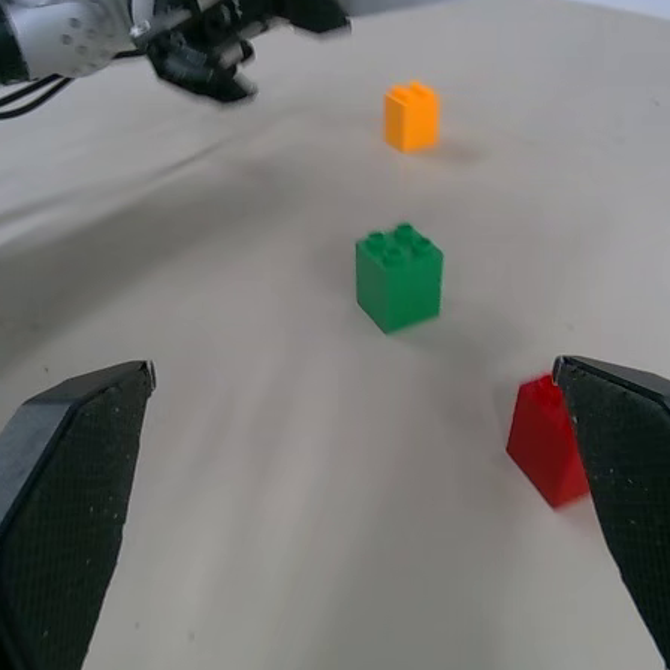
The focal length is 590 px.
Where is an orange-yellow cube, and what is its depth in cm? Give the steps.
Pixel: (413, 112)
Edge pixels: (412, 83), (412, 151)
Apparent span = 151 - 83 = 68 px
Physical span ≈ 5.1 cm
Depth = focal length * physical span / apparent span = 590 * 5.1 / 68 = 44.2 cm
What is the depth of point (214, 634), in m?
0.186
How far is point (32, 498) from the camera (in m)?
0.061
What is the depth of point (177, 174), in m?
0.459
